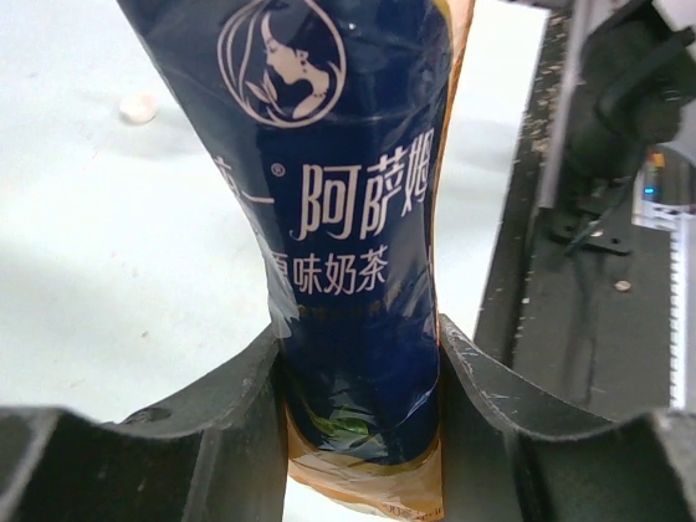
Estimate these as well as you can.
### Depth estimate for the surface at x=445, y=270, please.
413 mm.

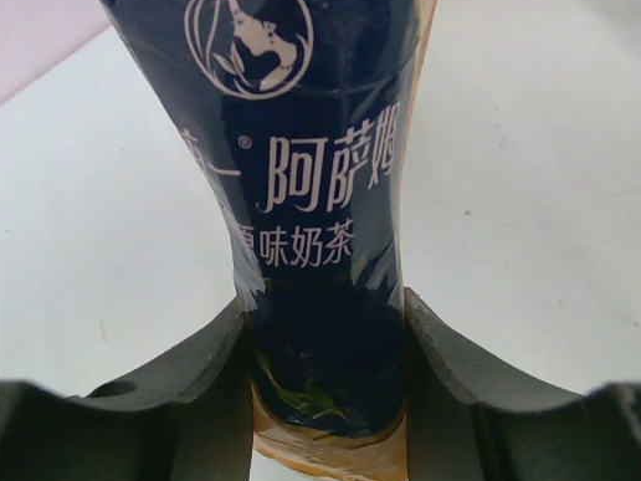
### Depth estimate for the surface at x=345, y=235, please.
90 mm.

